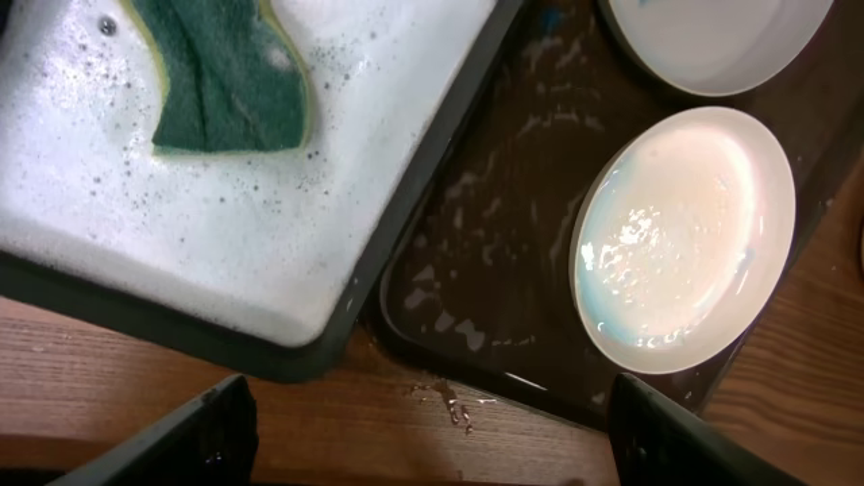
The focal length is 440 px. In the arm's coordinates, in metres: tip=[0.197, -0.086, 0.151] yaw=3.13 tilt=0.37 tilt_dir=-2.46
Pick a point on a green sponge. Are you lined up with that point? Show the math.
Green sponge: at (222, 81)
Going straight down, the gripper lands at: (351, 247)
Offset right in the picture: about -0.054 m
Offset up in the picture: about 0.080 m
Picture right, in the arm's axes = (cos(yaw), sin(yaw)) = (cos(3.13), sin(3.13)) = (-1.000, 0.012)
Picture up, in the arm's axes = (-sin(yaw), cos(yaw)) = (-0.012, -1.000)
Move = offset right * picture right + offset up * picture up = -0.054 * (-1.000, 0.012) + 0.080 * (-0.012, -1.000) = (0.053, -0.081) m
New position = tip + move = (0.197, -0.086) + (0.053, -0.081) = (0.250, -0.167) m
Length of the move = sqrt(0.053^2 + (-0.081)^2) = 0.097 m
Lined up (within 0.02 m)? 0.097 >= 0.02, so no
